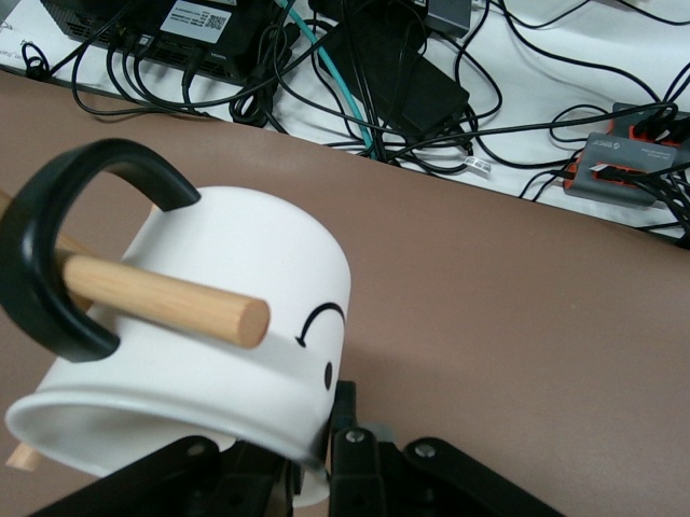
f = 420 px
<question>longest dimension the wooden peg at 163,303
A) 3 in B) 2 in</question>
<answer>B)</answer>
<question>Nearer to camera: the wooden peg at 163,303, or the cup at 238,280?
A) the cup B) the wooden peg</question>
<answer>B)</answer>
